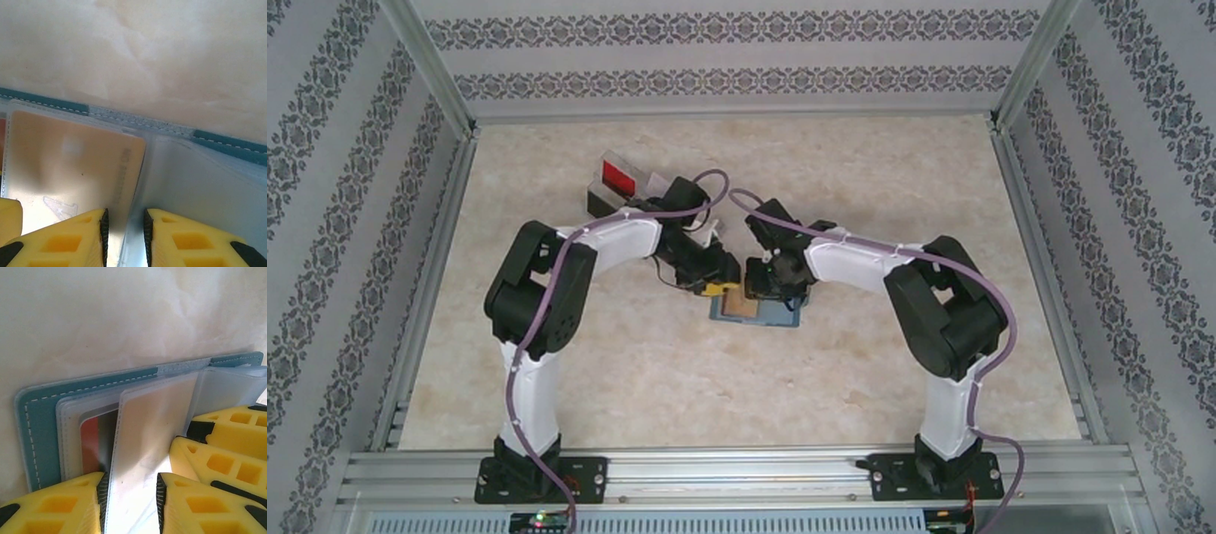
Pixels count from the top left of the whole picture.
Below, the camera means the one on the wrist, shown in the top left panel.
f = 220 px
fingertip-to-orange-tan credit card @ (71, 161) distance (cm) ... 3.4
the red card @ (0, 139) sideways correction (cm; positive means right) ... -5.9
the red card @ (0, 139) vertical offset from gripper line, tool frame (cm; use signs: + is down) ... -2.7
